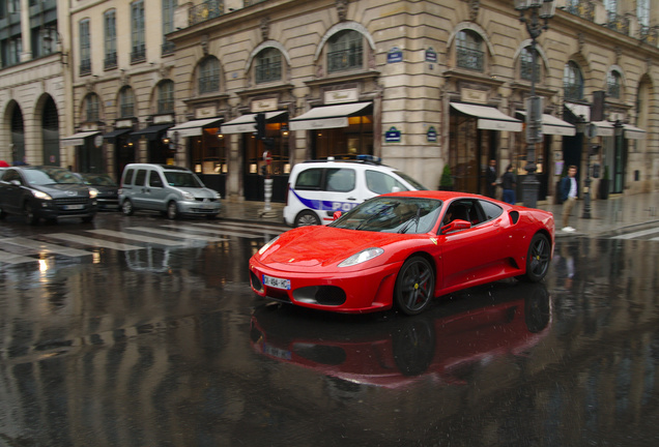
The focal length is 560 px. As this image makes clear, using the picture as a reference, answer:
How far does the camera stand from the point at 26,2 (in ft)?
134

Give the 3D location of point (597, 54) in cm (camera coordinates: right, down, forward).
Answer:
(1255, -794, 2620)

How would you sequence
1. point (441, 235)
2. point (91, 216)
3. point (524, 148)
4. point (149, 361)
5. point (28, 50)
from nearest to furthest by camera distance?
point (149, 361)
point (441, 235)
point (91, 216)
point (524, 148)
point (28, 50)

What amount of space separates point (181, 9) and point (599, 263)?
24.1 metres

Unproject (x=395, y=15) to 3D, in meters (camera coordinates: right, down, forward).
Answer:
(2.15, -6.83, 18.28)

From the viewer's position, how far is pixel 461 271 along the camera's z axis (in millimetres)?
6590

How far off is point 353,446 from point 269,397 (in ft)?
2.84

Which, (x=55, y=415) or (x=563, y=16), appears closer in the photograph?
(x=55, y=415)

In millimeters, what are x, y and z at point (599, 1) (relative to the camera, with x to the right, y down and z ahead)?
(12800, -10540, 26516)

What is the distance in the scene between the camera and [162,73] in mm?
29719

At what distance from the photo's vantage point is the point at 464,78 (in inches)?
760

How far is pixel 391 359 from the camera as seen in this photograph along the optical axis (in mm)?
4641

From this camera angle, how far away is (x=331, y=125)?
19.1m

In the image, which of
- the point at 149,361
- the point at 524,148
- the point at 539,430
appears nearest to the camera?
the point at 539,430

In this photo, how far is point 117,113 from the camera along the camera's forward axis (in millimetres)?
33281

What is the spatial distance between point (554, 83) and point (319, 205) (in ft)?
50.9

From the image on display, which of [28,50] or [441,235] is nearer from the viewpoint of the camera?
[441,235]

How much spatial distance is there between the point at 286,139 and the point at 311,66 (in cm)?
321

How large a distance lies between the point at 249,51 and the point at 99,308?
19.6 m

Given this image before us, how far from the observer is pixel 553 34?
921 inches

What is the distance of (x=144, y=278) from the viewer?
7945mm

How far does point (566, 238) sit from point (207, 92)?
734 inches

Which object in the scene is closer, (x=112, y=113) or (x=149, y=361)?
(x=149, y=361)
